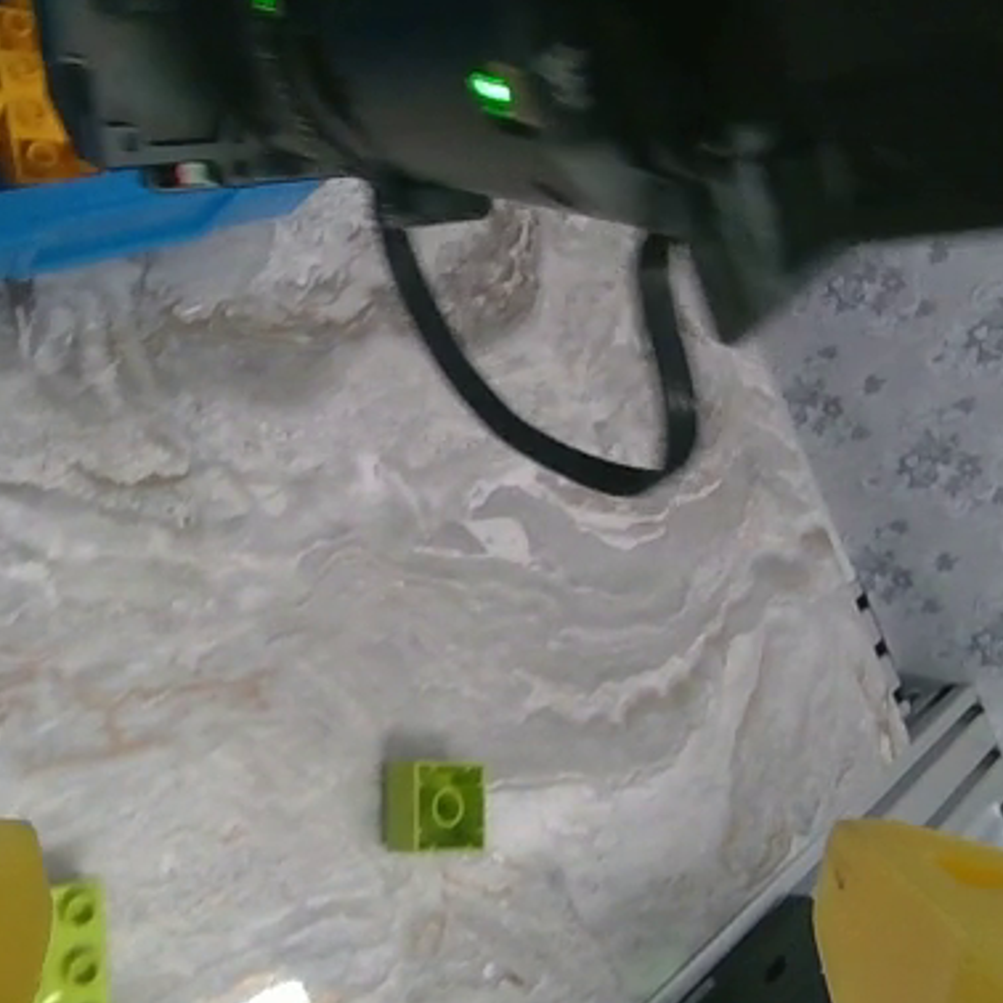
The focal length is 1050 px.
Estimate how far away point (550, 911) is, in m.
0.416
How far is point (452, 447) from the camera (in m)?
0.444
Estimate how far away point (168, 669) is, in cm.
35.1
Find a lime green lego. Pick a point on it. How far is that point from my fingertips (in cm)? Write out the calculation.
Where the fingertips would meet: pixel (430, 878), depth: about 9.3 cm
Lime green lego: pixel (436, 802), depth: about 38.0 cm
Forward = object depth - fingertip depth = 38.0 - 9.3 = 28.7 cm
Right of the fingertips: about 0.6 cm
Down from the fingertips: about 8.0 cm
Total distance = sqrt(forward^2 + right^2 + down^2) = sqrt(28.7^2 + 0.6^2 + 8.0^2) = 29.8 cm
